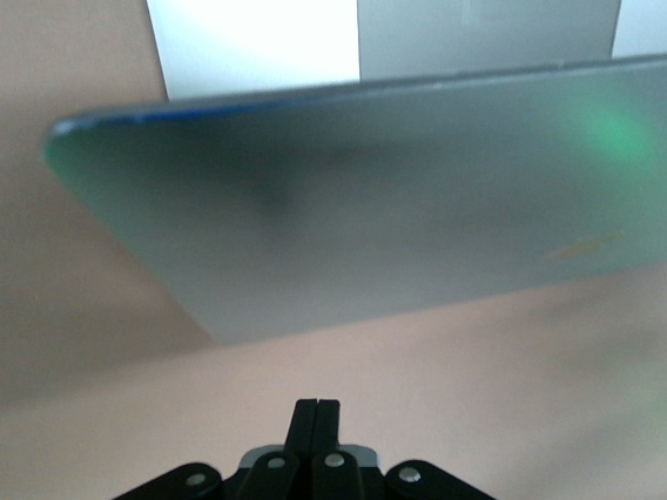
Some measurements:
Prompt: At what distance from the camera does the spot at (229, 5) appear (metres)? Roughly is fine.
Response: 0.19

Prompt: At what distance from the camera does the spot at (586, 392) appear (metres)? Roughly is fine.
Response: 0.36

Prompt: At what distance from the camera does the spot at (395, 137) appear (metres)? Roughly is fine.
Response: 0.21

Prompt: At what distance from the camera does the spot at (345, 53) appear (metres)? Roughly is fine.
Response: 0.20

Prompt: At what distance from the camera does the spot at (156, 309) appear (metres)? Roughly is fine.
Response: 0.24

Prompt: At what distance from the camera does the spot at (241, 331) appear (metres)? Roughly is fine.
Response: 0.25

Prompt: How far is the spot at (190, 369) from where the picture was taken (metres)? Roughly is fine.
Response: 0.26

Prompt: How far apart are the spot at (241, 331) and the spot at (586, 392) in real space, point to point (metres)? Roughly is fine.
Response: 0.28

